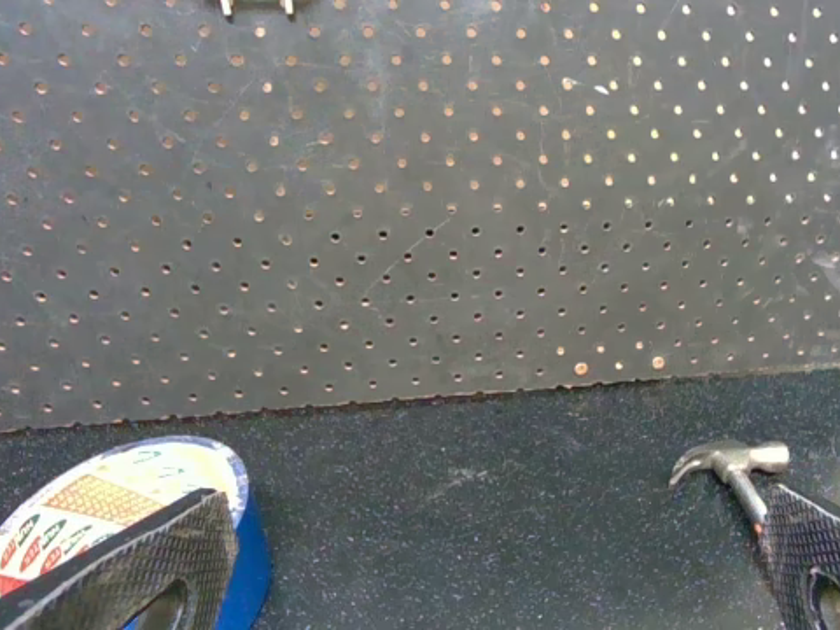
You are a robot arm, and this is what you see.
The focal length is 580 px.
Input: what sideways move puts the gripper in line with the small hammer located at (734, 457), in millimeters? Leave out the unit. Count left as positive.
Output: -120
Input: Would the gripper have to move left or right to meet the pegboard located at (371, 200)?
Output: left
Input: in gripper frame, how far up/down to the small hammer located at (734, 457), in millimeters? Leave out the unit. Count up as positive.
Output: -131
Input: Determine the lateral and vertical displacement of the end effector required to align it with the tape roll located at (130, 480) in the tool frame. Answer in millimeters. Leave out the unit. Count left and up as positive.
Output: (159, -101)
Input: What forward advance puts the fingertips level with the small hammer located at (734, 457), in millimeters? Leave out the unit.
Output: 158
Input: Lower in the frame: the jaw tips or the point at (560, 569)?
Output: the point at (560, 569)
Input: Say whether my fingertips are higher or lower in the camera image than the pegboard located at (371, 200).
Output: lower
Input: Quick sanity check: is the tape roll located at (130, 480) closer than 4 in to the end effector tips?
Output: no
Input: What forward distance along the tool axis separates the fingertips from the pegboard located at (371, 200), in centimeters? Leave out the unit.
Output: 22.6
